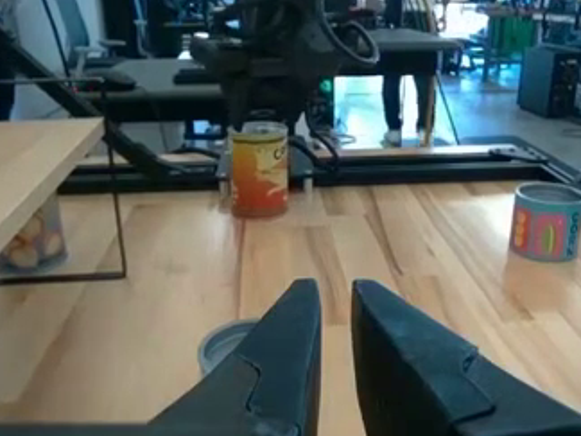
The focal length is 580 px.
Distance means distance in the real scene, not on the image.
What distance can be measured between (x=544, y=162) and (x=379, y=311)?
78.5cm

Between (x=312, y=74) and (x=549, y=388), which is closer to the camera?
(x=549, y=388)

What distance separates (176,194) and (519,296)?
439 millimetres

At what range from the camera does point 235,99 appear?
601 mm

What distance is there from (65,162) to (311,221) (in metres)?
0.34

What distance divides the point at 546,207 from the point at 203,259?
32.6 cm

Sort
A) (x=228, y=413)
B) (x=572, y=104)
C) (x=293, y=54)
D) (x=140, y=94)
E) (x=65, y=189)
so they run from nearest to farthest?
(x=228, y=413)
(x=293, y=54)
(x=65, y=189)
(x=140, y=94)
(x=572, y=104)

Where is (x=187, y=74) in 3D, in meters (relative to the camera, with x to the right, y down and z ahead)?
(-0.218, -0.303, 1.214)

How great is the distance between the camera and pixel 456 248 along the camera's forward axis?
58.1 centimetres

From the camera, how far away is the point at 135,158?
0.76 metres

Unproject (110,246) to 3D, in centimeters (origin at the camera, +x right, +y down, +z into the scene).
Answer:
(-18.5, 2.9, 59.4)

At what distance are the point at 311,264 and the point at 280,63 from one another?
20.2cm

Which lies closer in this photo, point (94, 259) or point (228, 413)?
point (228, 413)

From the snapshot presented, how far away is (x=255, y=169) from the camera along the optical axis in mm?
640

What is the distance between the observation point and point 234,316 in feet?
1.54

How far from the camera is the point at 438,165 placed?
80.6cm

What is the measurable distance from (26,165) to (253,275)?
0.24m

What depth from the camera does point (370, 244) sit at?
590 mm

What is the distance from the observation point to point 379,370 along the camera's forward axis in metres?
0.09

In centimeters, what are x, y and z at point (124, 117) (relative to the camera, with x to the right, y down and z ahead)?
(-32.7, -19.8, 113.4)

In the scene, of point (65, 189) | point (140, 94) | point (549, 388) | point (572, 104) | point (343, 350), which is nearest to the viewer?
point (549, 388)

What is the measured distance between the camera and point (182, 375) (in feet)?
1.31

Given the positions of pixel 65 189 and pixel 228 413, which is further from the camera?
pixel 65 189
